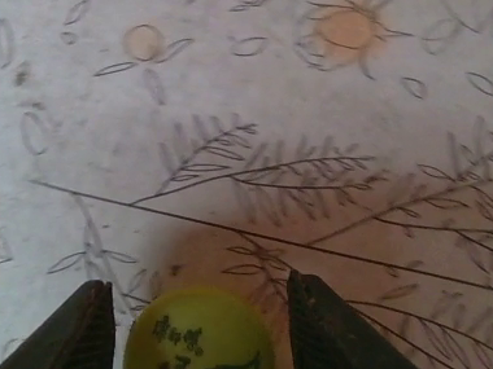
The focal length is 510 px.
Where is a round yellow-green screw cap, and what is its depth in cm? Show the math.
Pixel: (199, 363)
Opposite edges: (123, 363), (275, 363)
Size in the image = 275 − 123 = 152 px
True size ≈ 2.9 cm
Distance from the camera = focal length × true size ÷ size in the image = 510 × 2.9 ÷ 152 = 9.7 cm
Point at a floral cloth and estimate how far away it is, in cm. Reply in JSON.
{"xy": [162, 13], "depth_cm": 12.4}
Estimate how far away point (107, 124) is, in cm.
11.9
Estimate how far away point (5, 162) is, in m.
0.12
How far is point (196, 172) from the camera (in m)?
0.12
